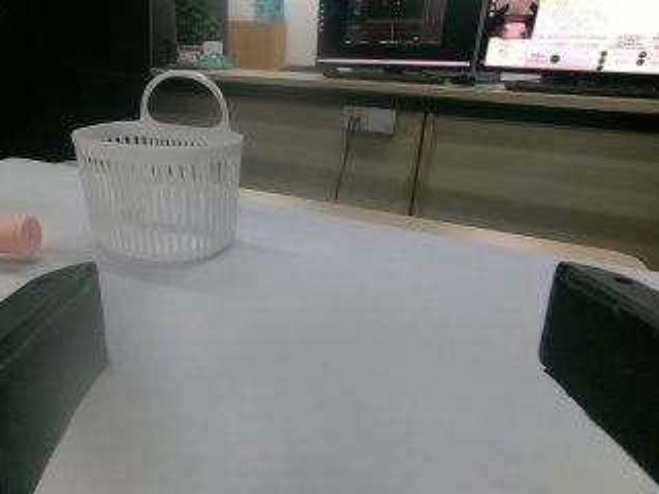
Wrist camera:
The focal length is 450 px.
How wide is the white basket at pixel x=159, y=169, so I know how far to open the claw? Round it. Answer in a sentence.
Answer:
The physical width of the white basket at pixel x=159, y=169 comes out to 13 centimetres.
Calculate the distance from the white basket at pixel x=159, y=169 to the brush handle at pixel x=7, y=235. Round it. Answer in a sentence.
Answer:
The actual distance between the white basket at pixel x=159, y=169 and the brush handle at pixel x=7, y=235 is close to 13 centimetres.
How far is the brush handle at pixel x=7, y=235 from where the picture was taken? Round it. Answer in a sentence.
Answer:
The range from the camera to the brush handle at pixel x=7, y=235 is 33 centimetres.
